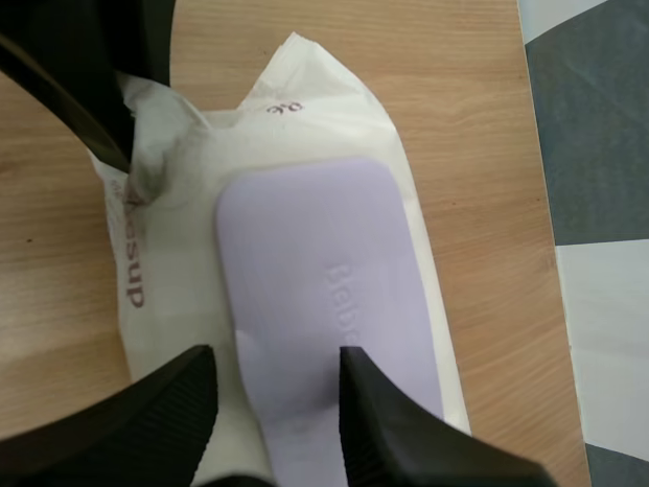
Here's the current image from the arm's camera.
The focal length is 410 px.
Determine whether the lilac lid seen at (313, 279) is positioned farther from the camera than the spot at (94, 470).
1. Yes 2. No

1.

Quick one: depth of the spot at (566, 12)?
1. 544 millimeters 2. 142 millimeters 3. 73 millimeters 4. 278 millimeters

4.

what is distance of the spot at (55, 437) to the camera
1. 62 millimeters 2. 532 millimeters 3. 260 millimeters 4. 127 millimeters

1.

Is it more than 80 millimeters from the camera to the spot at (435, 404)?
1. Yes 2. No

1.

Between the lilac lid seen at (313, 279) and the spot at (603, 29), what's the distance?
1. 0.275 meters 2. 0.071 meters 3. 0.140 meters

1.

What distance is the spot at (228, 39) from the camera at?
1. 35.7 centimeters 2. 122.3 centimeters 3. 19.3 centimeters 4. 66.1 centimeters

3.

